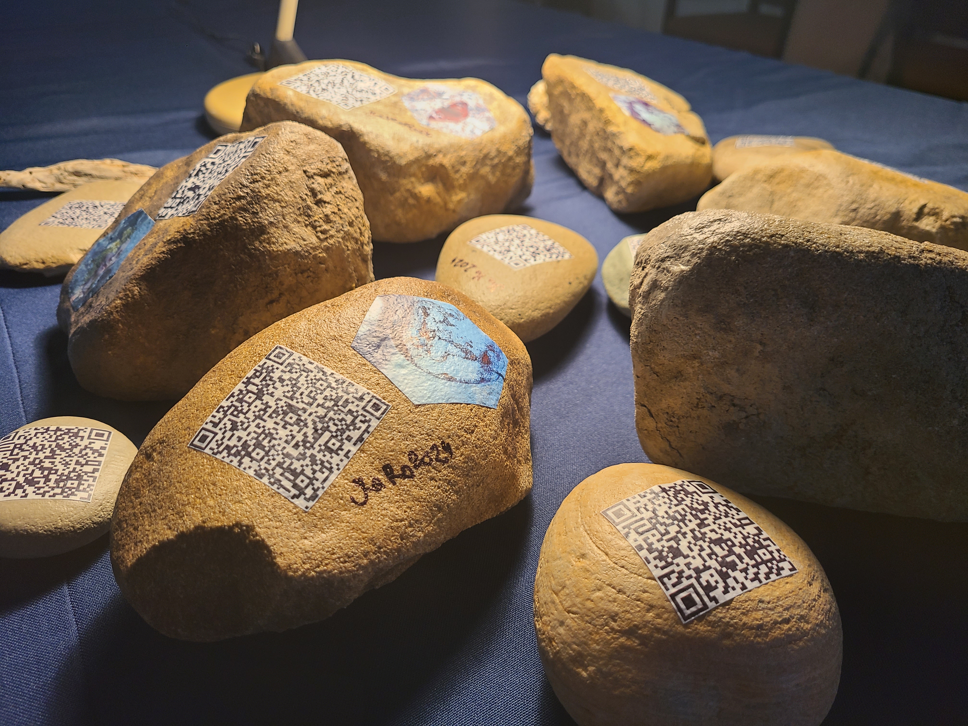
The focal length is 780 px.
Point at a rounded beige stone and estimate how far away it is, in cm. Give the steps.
Location: (412, 152)
Edges: (250, 97), (529, 190)
Span in pixels = √((529 - 250)² + (190 - 97)²) = 294 px
True span ≈ 16.6 cm
Distance from the camera = focal length × true span / span in pixels = 780 × 16.6 / 294 = 44.0 cm
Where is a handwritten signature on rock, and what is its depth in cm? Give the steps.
Location: (405, 469)
Edges: (349, 497), (450, 446)
Span in pixels = √((450 - 349)² + (497 - 446)²) = 113 px
True span ≈ 3.7 cm
Distance from the camera = focal length × true span / span in pixels = 780 × 3.7 / 113 = 25.5 cm
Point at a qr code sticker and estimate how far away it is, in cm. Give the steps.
Location: (291, 425)
Edges: (191, 440), (388, 409)
Span in pixels = √((388 - 191)² + (440 - 409)²) = 199 px
True span ≈ 6.6 cm
Distance from the camera = focal length × true span / span in pixels = 780 × 6.6 / 199 = 25.9 cm
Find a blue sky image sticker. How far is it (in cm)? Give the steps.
Location: (432, 351)
Edges: (364, 318), (503, 386)
Span in pixels = √((503 - 364)² + (386 - 318)²) = 155 px
True span ≈ 5.6 cm
Distance from the camera = focal length × true span / span in pixels = 780 × 5.6 / 155 = 28.2 cm
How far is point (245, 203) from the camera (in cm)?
30.4
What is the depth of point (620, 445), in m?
0.345
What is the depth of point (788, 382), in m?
0.272
